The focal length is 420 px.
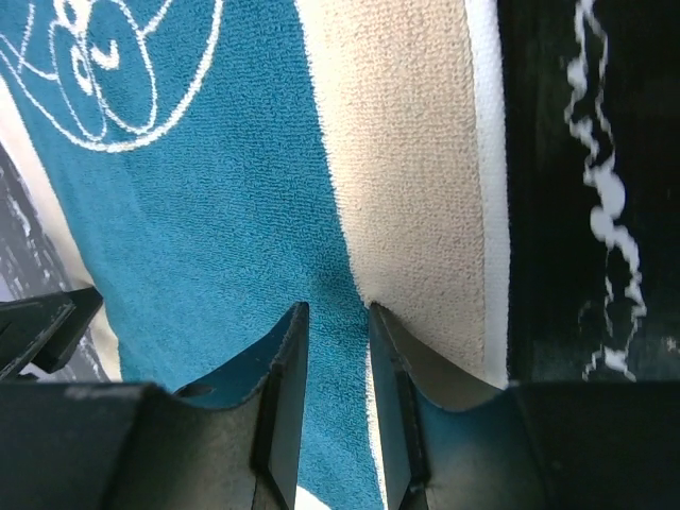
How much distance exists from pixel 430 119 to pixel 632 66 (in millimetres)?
45

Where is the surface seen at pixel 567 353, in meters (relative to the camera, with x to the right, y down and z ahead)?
(0.062, 0.026, 0.114)

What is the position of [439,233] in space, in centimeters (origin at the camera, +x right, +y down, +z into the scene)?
(2.8, -0.8, 12.2)

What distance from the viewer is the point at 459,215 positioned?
0.382ft

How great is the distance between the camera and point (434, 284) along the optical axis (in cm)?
13.0

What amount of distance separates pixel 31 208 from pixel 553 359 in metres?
0.43

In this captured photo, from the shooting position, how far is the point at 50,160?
277 mm

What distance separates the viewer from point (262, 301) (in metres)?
0.19

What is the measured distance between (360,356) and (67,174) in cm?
23.5

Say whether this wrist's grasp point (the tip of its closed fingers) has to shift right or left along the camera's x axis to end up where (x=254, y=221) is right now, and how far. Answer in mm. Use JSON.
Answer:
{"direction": "left", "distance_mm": 34}

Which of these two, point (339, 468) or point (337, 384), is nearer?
point (337, 384)

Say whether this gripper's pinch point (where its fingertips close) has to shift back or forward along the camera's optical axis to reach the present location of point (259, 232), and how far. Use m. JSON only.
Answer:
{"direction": "forward", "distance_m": 0.019}

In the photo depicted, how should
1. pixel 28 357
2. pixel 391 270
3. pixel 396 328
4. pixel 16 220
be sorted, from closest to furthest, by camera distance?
pixel 396 328 < pixel 391 270 < pixel 28 357 < pixel 16 220

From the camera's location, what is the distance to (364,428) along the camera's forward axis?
0.18m

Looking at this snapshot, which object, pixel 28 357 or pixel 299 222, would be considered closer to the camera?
pixel 299 222

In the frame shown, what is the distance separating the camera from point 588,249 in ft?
0.33

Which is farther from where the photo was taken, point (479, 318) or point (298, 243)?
point (298, 243)

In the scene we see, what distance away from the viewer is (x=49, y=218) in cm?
33.4

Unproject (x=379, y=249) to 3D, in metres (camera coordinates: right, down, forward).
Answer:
(0.012, -0.003, 0.137)

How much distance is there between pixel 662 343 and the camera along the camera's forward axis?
3.89 inches

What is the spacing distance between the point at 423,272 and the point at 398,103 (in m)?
0.05

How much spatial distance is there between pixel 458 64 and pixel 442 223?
0.04m

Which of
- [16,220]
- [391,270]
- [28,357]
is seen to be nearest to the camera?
[391,270]

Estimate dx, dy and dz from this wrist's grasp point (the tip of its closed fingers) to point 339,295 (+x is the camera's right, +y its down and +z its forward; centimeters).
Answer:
(0.0, -0.6, 0.7)

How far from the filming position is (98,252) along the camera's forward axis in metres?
0.29

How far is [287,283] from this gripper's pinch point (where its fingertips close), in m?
0.03

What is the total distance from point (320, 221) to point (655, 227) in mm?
95
